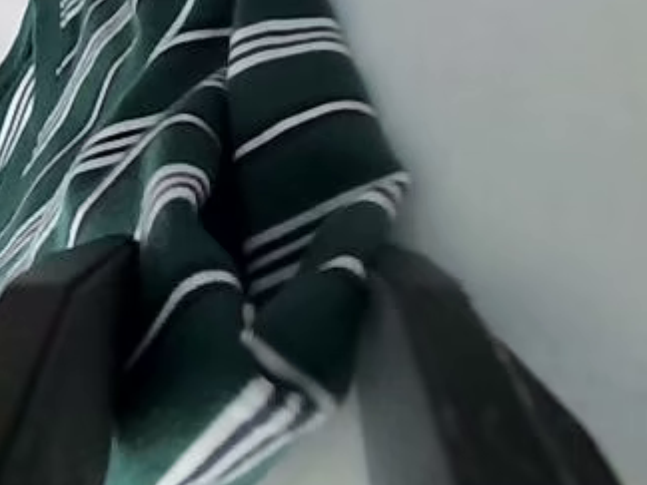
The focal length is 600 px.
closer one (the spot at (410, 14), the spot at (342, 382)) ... The spot at (342, 382).
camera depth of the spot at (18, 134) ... 21.9 cm.
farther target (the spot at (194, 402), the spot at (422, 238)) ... The spot at (422, 238).
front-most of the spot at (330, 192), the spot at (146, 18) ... The spot at (330, 192).
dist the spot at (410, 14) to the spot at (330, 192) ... 3.9 cm.
